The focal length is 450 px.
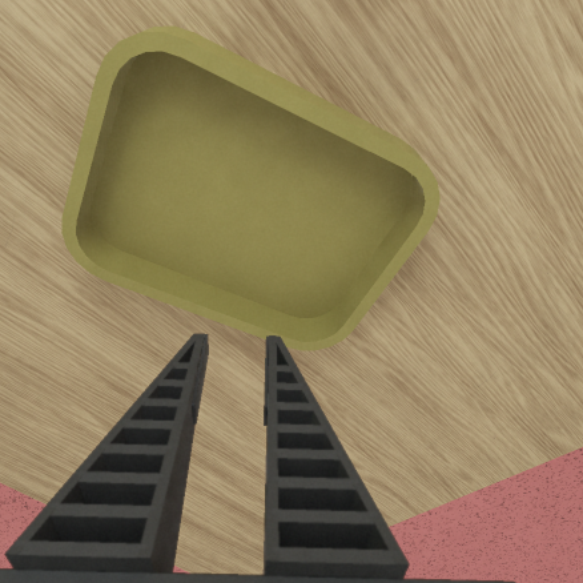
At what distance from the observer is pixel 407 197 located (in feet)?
0.875

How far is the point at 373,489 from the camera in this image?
448 millimetres

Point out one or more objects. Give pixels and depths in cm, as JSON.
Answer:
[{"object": "tray", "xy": [240, 192], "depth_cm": 26.2}]

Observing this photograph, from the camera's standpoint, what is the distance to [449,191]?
26.8 centimetres

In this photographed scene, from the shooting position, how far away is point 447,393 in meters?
0.371

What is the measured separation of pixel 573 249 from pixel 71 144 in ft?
1.022

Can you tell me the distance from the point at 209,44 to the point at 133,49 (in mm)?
36

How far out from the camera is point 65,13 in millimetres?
208

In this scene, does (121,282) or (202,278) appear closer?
(121,282)

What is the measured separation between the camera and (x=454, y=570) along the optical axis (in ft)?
6.383

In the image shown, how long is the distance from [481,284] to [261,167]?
16.8 centimetres

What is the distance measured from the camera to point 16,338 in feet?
1.074

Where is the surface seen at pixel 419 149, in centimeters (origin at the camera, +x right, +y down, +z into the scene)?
(7.2, -8.0, 25.3)

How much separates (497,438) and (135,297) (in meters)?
0.327

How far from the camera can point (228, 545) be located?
508 millimetres

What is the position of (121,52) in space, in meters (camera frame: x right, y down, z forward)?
(-0.076, -0.107, 0.195)
